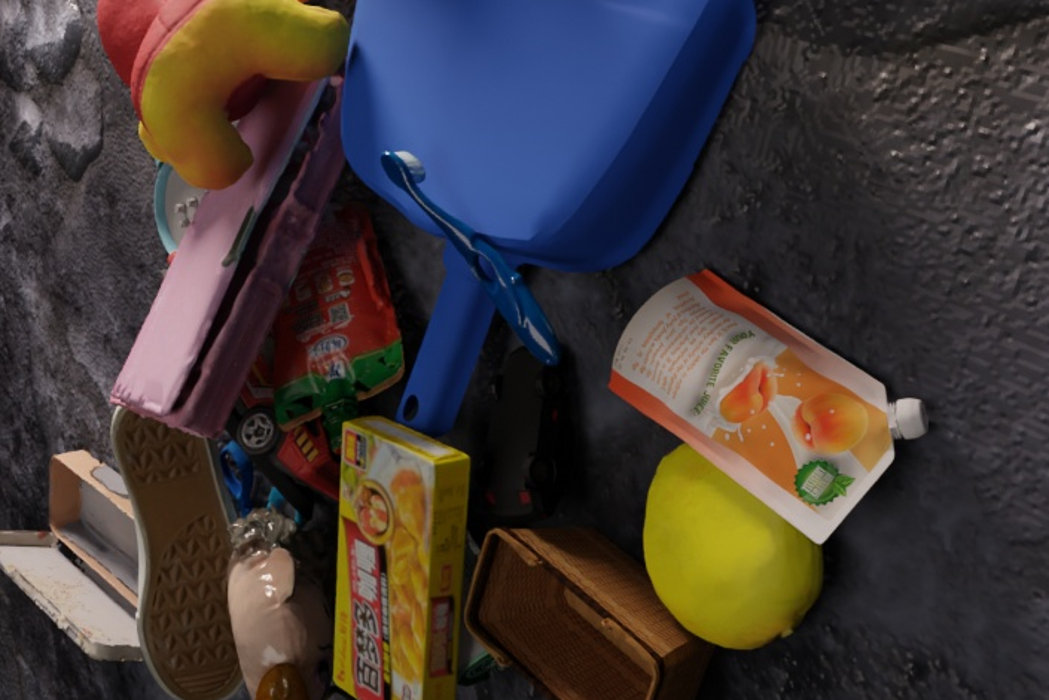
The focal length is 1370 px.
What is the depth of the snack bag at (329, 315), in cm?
77.6
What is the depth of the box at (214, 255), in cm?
77.9
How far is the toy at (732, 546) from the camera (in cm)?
59.3
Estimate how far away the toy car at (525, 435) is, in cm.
68.5
